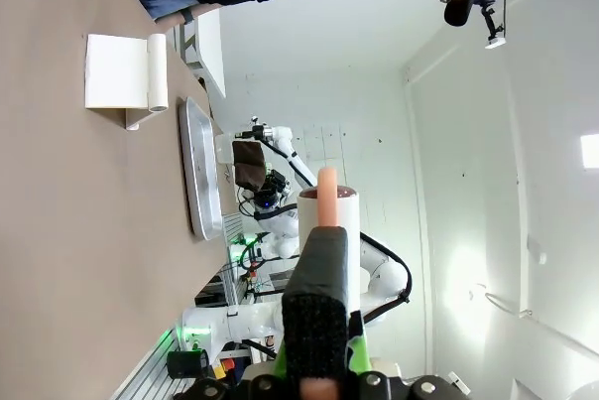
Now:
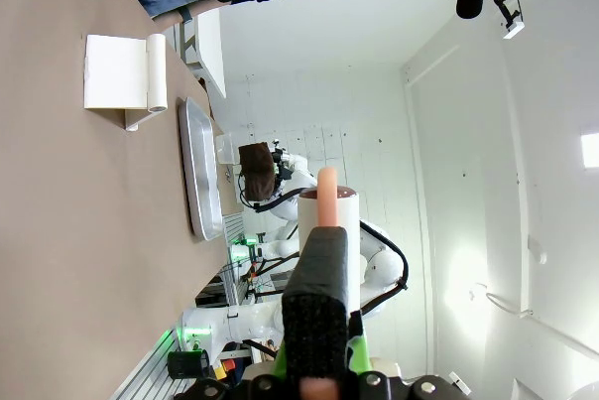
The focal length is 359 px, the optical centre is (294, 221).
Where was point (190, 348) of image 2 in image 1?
[190, 348]
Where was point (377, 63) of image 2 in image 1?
[377, 63]
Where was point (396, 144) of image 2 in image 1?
[395, 144]
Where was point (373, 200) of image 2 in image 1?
[372, 201]
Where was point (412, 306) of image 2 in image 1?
[411, 306]
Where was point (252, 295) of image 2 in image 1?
[251, 294]
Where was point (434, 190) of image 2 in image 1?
[434, 190]
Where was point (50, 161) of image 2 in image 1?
[51, 160]
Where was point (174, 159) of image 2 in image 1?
[174, 159]
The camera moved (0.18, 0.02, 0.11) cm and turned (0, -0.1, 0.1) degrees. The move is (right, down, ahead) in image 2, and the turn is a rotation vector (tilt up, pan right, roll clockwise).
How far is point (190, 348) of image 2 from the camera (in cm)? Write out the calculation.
Match in image 1: (190, 348)
Lens distortion: too large to triangulate
Depth ≈ 100.6 cm
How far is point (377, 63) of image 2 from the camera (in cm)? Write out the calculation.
Match in image 1: (377, 63)
Lens distortion: too large to triangulate
Depth ≈ 362.7 cm
